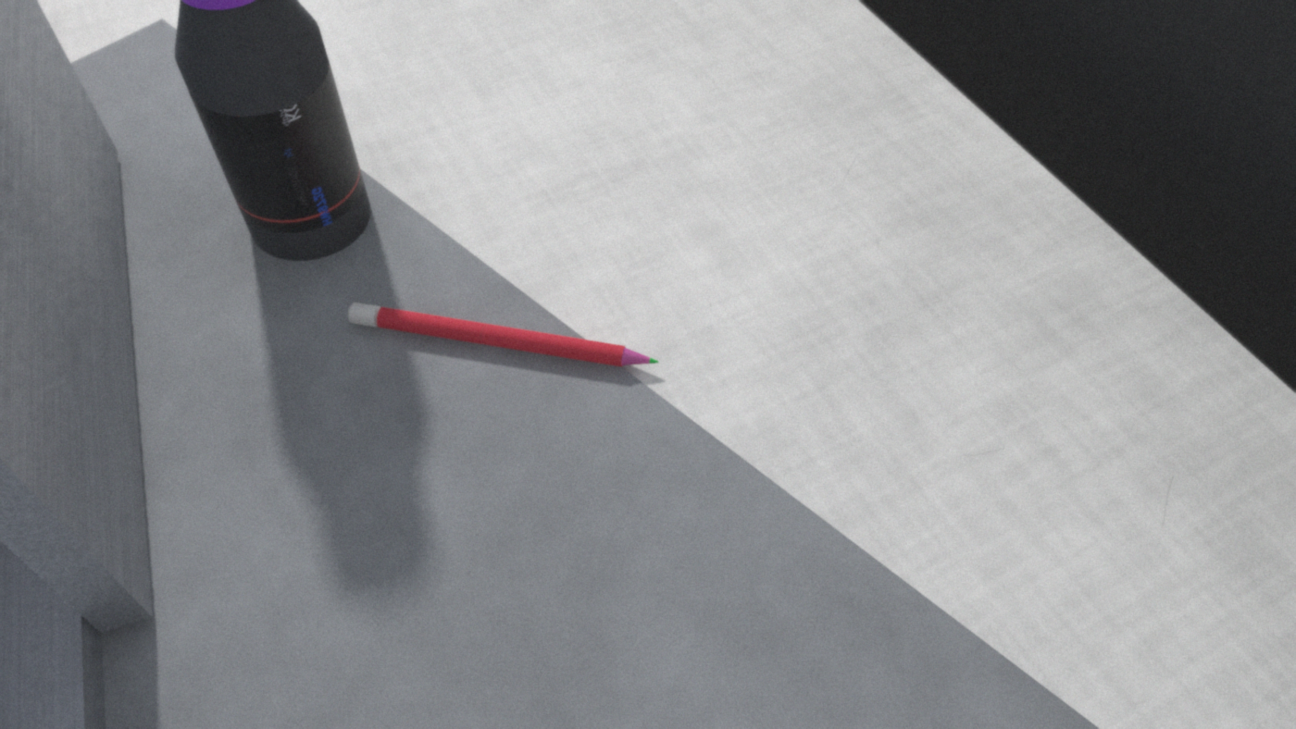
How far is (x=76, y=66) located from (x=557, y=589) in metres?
0.332

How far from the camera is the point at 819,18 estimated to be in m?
0.475

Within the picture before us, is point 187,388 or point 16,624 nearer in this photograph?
point 16,624

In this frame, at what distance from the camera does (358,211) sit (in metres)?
0.381

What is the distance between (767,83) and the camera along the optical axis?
0.445m

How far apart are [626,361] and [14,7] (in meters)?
0.227

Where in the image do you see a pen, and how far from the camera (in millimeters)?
(495, 335), 350 millimeters

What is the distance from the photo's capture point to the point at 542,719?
27.9cm

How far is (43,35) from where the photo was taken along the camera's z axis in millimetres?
350

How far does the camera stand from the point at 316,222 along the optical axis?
0.366 metres

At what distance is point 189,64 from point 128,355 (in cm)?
10.0

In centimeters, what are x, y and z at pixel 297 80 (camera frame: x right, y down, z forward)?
(-11.2, -9.1, 32.3)

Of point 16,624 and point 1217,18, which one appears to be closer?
point 16,624

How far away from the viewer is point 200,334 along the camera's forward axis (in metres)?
0.358

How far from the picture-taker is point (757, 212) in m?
0.398

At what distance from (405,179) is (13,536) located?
20.7 centimetres

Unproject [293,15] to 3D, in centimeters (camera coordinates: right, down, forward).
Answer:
(-11.1, -11.0, 31.9)

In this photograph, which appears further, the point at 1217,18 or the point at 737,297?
the point at 1217,18
